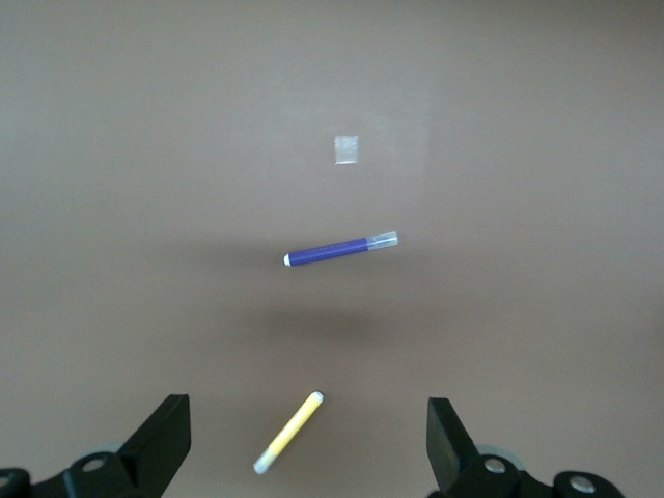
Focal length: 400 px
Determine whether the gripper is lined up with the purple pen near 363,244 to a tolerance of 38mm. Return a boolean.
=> false
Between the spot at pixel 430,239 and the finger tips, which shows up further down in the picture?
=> the finger tips
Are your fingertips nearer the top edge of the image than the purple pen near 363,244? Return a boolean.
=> false
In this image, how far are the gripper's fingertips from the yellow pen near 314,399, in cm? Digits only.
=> 35.2
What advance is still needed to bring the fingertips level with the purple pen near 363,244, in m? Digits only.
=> 0.313
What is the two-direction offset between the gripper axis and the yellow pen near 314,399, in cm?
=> left by 1.5, down by 14.7
